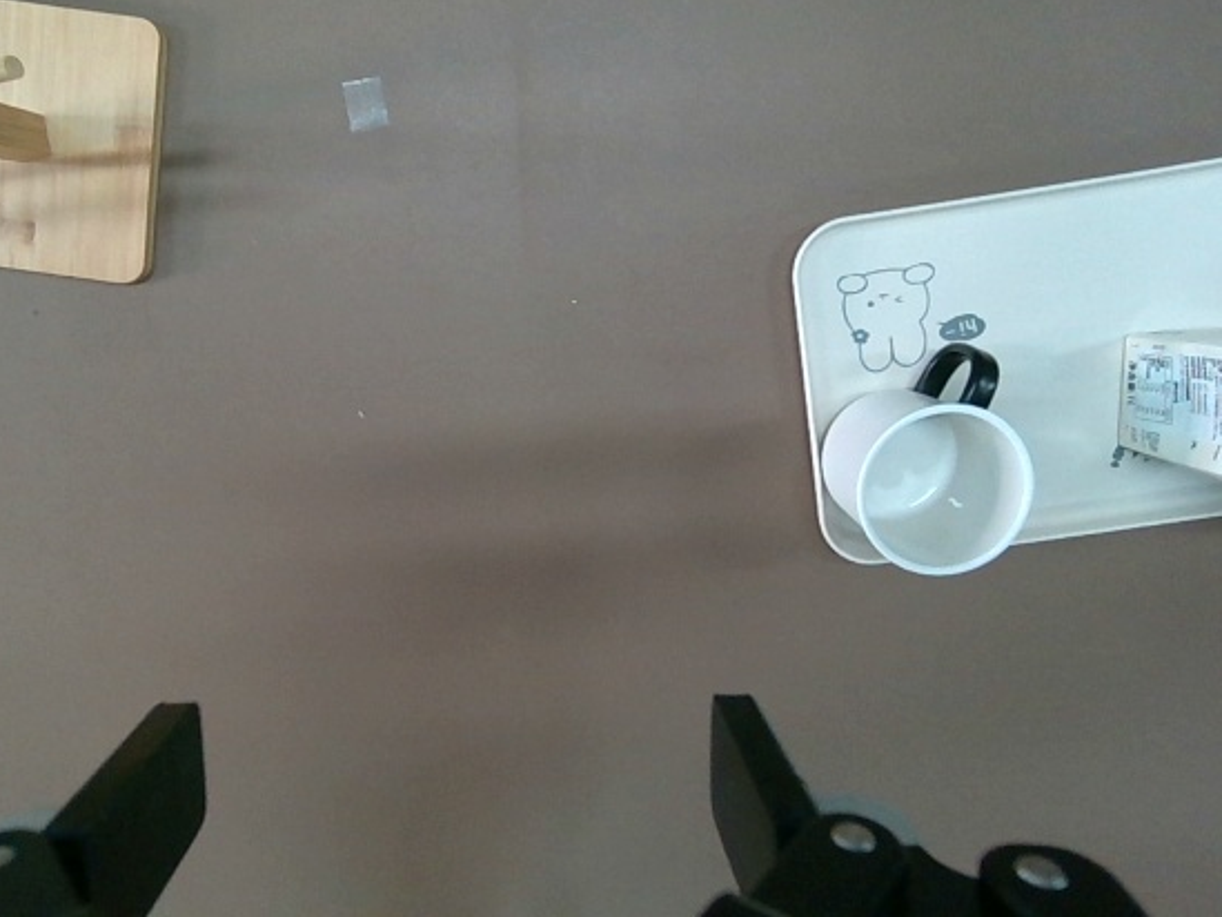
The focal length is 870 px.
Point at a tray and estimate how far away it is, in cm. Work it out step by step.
Location: (1040, 277)
Edge pixels: (1000, 195), (1046, 539)
Apparent size = √((1046 − 1000)² + (539 − 195)²) = 347 px
Physical size ≈ 22.0 cm
Distance from the camera = focal length × physical size / apparent size = 870 × 22.0 / 347 = 55.2 cm
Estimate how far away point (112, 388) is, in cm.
55.5
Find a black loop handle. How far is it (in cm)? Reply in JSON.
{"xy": [982, 383], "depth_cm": 47.3}
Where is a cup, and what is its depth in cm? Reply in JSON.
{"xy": [933, 472], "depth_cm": 54.5}
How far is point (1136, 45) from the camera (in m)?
0.505
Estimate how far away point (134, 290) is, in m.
0.545
